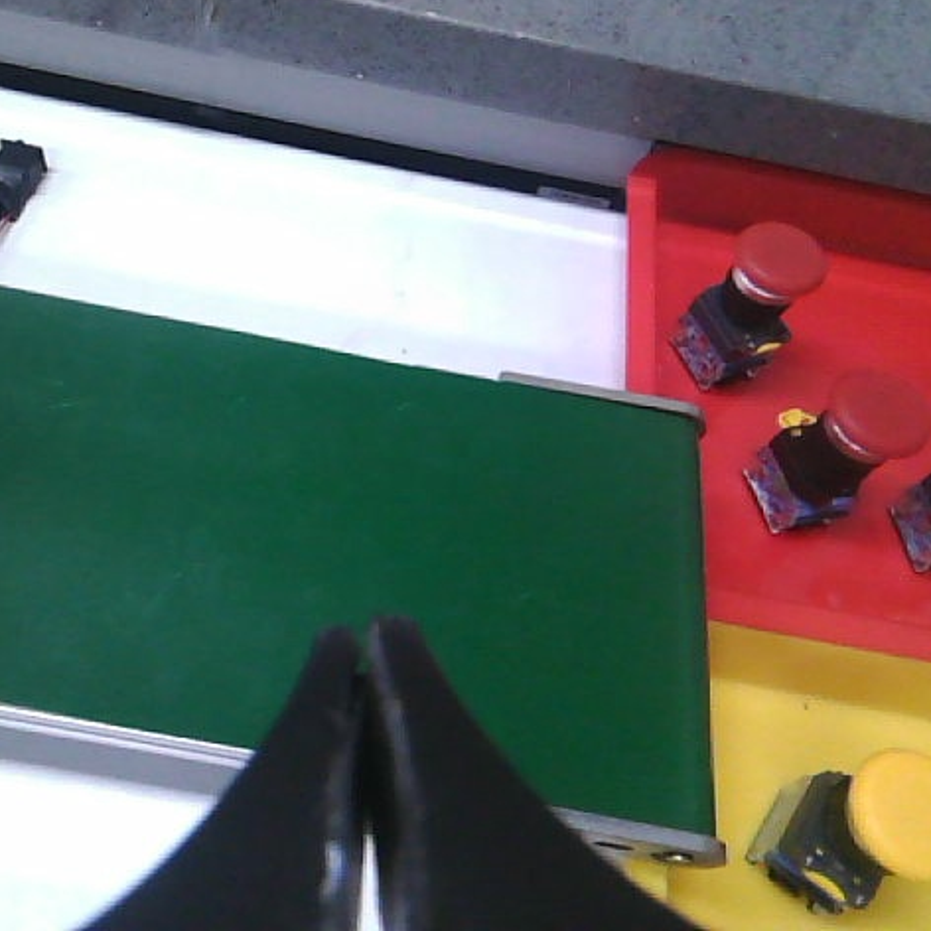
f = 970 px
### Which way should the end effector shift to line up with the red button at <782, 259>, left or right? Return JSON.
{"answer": "right"}

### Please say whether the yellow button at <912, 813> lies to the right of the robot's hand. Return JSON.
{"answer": true}

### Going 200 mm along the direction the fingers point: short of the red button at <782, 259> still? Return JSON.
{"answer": true}

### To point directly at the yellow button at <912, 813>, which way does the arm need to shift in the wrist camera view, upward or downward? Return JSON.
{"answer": "down"}

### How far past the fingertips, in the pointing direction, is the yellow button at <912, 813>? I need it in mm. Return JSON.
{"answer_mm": 130}

